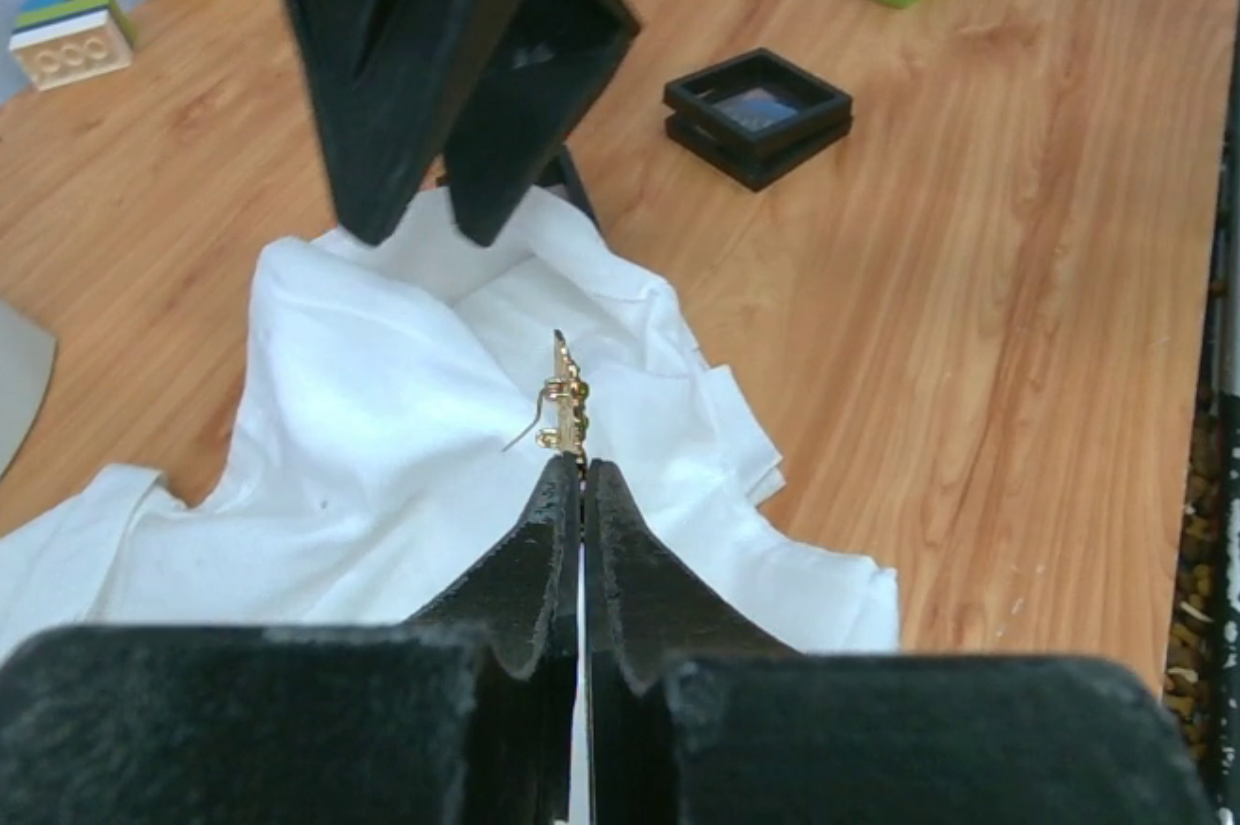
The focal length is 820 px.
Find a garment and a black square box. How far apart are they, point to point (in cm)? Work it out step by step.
Garment: pixel (370, 494), depth: about 22.2 cm
Black square box: pixel (758, 113), depth: about 41.3 cm
Offset in the image plane: about 22.1 cm
Depth offset = 41.3 - 22.2 = 19.1 cm
Total distance = sqrt(offset in the image plane^2 + depth offset^2) = sqrt(22.1^2 + 19.1^2) = 29.2 cm
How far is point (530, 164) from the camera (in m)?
0.245
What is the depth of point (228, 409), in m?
0.361
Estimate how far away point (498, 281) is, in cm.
34.5
